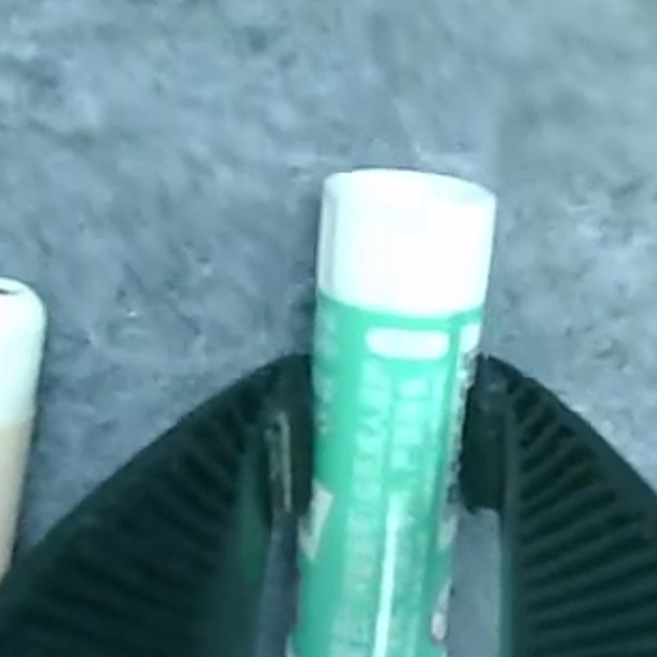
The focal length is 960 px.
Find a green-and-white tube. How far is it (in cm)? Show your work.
Location: (389, 423)
Edges: (315, 442), (460, 452)
Span in pixels = sqrt((460 - 315)^2 + (452 - 442)^2) = 145 px
True span: about 1.7 cm
Distance from the camera = focal length * true span / span in pixels = 960 * 1.7 / 145 = 11.3 cm
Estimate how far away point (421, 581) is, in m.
0.112
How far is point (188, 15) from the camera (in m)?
0.115
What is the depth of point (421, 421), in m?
0.109
